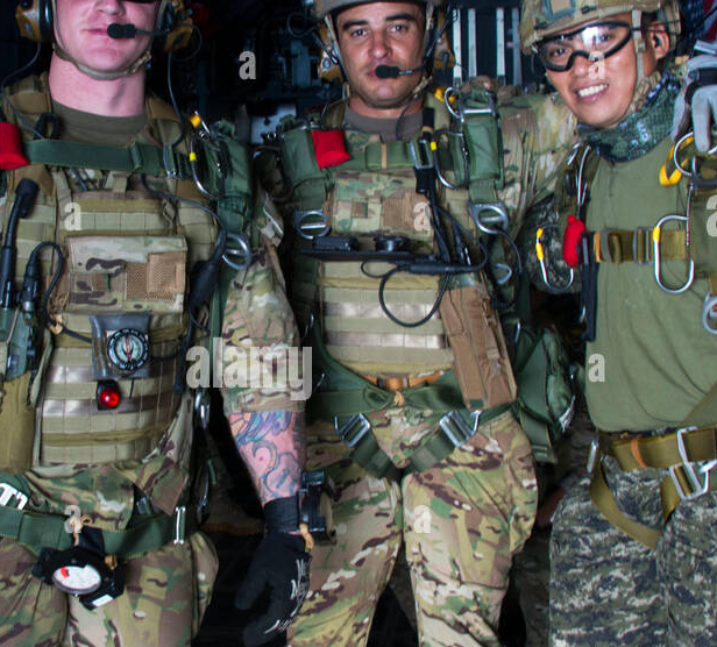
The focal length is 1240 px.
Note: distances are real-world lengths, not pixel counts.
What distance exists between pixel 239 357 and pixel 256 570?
479 millimetres

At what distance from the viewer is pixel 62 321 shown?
2.51 m

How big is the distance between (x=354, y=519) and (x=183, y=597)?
2.12ft

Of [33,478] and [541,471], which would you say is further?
[541,471]

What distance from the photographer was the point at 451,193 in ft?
10.8

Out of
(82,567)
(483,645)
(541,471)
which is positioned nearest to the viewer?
(82,567)

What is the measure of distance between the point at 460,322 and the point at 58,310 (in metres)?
1.08

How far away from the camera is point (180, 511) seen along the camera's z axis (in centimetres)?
268

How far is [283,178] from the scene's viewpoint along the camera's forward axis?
3340mm

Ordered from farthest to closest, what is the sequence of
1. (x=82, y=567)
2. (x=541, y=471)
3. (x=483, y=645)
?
(x=541, y=471)
(x=483, y=645)
(x=82, y=567)

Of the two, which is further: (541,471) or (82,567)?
(541,471)

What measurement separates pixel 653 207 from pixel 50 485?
1440 mm

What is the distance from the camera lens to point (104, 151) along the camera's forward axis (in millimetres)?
2569

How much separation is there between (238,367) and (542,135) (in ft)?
3.54

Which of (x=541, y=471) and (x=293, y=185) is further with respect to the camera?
(x=541, y=471)

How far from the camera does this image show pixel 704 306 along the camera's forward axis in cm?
271

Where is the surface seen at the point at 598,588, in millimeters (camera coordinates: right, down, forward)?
(548, 607, 2858)

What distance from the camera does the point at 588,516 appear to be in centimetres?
292

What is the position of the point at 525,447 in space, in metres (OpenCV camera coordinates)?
(0.43, 0.32, 3.26)

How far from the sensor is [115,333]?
251 cm

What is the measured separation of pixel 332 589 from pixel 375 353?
0.61m

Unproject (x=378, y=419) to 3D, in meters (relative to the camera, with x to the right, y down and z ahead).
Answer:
(0.05, 0.25, 3.19)

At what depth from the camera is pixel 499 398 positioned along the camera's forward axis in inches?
125
